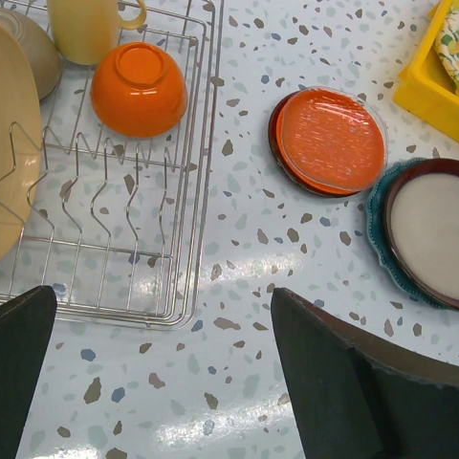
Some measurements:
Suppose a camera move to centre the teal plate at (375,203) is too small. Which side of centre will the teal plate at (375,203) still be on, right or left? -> Right.
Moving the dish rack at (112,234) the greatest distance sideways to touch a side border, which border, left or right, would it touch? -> Right.
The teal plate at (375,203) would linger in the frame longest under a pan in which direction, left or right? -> Right.
